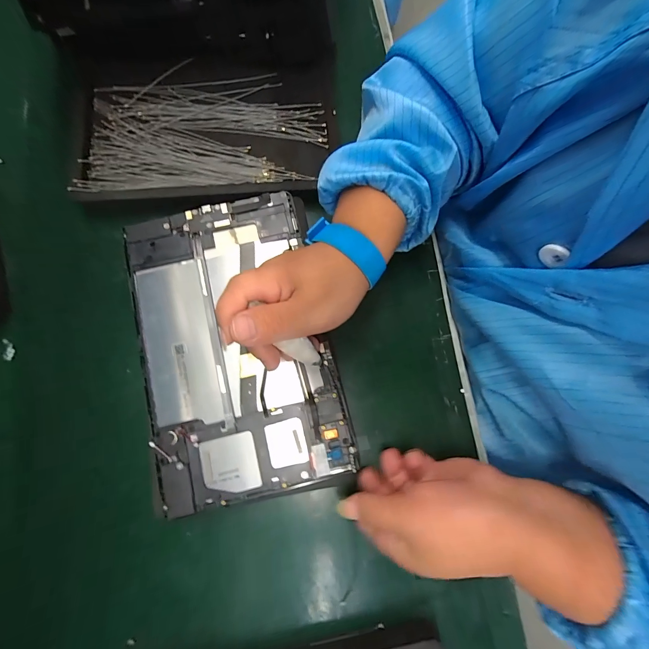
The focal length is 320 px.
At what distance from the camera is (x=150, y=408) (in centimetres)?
24.9

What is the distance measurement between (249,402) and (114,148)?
0.896 ft

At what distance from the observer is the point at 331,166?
233mm

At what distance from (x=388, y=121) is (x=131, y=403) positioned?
11.60 inches

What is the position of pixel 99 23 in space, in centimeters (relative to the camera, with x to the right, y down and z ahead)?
(-18.5, -24.7, 25.8)

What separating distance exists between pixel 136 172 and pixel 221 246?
119mm

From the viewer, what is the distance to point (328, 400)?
0.836 ft

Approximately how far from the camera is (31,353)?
0.937ft

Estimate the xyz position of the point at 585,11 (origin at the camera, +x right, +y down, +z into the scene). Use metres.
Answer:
(0.113, -0.136, 0.141)

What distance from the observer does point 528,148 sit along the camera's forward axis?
0.614 feet

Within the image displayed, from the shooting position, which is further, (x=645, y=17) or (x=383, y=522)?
(x=383, y=522)

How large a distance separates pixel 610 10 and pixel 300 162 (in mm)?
227

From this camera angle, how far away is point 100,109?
31.0 centimetres

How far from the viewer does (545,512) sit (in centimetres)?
19.3

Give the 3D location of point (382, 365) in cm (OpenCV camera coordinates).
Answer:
(5.1, 3.6, 28.9)

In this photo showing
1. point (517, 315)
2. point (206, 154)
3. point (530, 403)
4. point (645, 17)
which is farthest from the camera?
point (206, 154)

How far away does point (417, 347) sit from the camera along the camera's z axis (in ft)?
0.954

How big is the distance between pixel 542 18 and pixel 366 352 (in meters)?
0.229

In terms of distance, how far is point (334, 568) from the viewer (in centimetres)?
25.8

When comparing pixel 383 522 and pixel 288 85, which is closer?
pixel 383 522

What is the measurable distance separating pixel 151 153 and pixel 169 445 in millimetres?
265

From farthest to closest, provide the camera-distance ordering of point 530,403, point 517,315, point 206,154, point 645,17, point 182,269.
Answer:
1. point 206,154
2. point 182,269
3. point 530,403
4. point 517,315
5. point 645,17

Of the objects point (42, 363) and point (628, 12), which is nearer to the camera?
point (628, 12)
